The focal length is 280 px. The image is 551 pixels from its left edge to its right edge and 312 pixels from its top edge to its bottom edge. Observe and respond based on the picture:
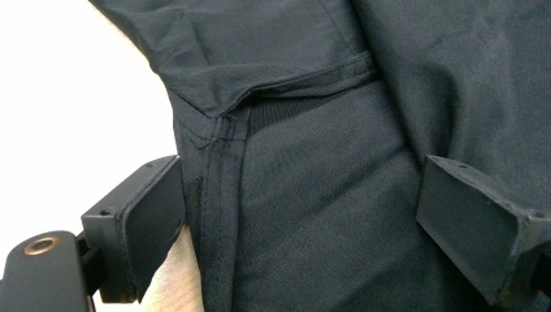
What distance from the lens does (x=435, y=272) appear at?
97 millimetres

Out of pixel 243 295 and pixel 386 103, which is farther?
pixel 386 103

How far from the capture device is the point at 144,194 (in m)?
0.07

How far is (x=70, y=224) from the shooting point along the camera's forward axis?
0.12 metres

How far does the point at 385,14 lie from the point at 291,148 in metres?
0.09

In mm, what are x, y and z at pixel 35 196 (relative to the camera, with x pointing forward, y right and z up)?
(124, -107, -18)

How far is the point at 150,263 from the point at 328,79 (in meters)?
0.11

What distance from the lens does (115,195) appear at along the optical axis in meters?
0.07

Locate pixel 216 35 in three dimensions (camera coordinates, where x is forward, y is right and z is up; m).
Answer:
(0.158, -0.033, 0.068)

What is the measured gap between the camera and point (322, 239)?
0.10 metres

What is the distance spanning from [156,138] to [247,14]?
0.09 m

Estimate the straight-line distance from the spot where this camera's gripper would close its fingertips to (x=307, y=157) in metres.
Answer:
0.01

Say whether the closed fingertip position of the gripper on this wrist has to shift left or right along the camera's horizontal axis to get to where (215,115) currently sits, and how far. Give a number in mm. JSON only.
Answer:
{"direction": "left", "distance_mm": 35}

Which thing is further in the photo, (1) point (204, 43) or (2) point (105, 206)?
(1) point (204, 43)

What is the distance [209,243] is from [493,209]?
0.08m

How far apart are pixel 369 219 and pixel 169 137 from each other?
0.09 m

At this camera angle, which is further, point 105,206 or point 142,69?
point 142,69

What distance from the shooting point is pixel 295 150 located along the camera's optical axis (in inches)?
4.76

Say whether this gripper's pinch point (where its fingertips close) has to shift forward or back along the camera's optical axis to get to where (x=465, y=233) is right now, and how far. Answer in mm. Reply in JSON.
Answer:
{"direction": "back", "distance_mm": 37}

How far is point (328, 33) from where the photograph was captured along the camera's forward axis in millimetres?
160

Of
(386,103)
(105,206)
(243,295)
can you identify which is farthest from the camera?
(386,103)

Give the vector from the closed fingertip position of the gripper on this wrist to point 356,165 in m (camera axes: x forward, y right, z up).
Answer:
(0.007, 0.025, 0.003)

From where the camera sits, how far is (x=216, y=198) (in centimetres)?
10.3

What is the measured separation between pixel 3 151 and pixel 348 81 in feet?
0.56

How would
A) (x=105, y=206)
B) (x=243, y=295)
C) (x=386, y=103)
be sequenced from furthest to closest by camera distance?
1. (x=386, y=103)
2. (x=243, y=295)
3. (x=105, y=206)

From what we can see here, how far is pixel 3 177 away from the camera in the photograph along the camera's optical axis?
4.96 inches

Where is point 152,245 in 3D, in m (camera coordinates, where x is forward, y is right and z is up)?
(0.076, -0.033, -0.024)
